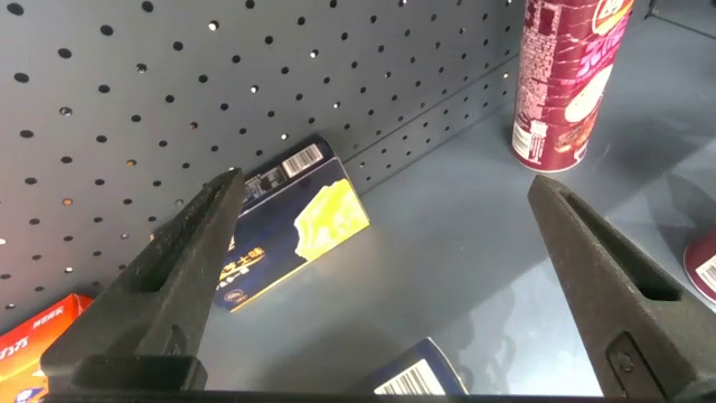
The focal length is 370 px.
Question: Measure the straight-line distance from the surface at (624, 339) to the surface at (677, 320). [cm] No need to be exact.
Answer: 1

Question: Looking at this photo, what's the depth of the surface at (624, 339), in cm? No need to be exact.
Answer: 8

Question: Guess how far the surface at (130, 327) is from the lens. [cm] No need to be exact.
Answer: 7

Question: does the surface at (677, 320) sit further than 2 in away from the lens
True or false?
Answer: True.

